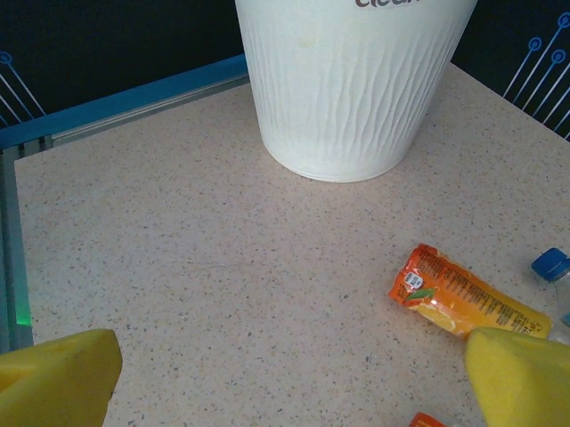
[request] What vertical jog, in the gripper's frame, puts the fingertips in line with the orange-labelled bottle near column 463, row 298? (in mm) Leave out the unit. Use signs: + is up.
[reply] -122
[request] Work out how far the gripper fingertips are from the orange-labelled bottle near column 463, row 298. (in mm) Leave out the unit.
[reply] 257
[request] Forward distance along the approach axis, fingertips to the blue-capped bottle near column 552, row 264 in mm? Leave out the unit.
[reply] 213
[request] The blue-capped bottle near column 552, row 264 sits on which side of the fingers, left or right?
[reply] right
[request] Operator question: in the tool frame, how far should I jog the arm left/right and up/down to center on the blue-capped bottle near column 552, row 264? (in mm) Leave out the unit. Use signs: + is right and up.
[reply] 256, -117
